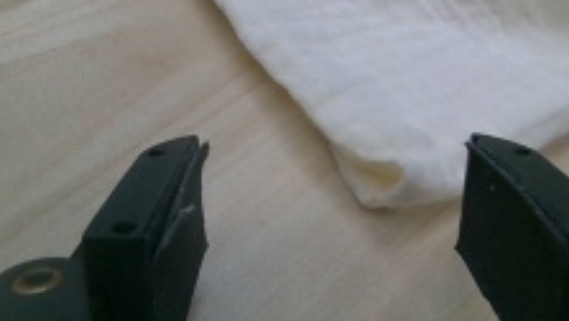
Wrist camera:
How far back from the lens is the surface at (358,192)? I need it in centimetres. 13.5
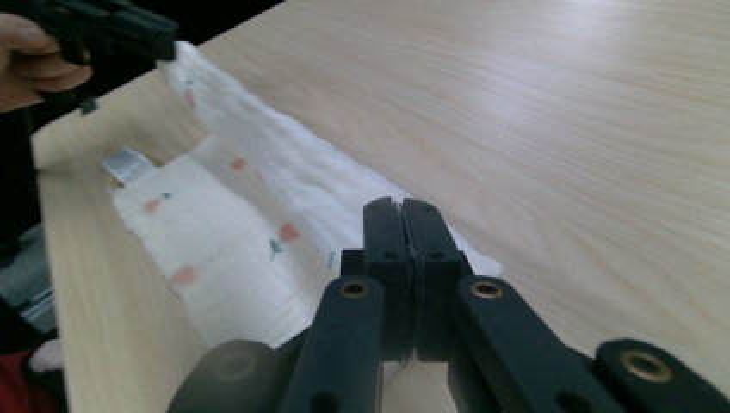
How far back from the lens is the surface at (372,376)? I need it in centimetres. 5.1
